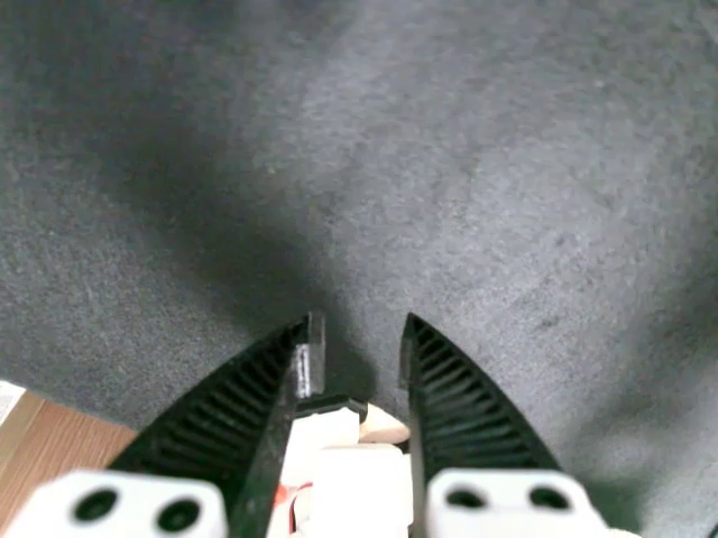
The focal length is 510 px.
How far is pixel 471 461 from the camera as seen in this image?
0.282 feet

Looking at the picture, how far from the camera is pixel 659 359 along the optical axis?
0.771 feet

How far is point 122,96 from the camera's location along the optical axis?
156 millimetres

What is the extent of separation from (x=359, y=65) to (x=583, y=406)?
204 millimetres

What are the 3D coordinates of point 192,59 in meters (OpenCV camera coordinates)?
(-0.045, -0.059, 0.149)

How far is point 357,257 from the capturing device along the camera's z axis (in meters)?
0.20

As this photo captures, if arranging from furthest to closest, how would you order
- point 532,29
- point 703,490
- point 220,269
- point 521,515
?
point 703,490 → point 220,269 → point 532,29 → point 521,515

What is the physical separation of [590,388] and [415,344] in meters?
0.17

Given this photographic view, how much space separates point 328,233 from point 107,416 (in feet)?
0.54

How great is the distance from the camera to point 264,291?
0.680 ft

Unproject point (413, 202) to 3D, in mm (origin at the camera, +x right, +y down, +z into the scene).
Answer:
(23, -21, 180)

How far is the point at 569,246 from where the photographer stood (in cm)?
19.3

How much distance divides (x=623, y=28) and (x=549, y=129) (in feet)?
0.11

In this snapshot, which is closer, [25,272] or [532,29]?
[532,29]

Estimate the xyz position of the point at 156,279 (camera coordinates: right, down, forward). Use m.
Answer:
(-0.076, 0.007, 0.203)

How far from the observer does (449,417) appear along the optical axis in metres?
0.10

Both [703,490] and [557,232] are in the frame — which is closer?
[557,232]

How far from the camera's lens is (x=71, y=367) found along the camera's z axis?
0.24 metres

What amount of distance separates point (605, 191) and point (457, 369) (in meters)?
0.11

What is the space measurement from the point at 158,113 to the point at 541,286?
0.15m

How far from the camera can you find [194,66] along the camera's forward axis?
0.492 ft

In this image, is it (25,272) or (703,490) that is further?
(703,490)

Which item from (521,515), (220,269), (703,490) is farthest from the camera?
(703,490)
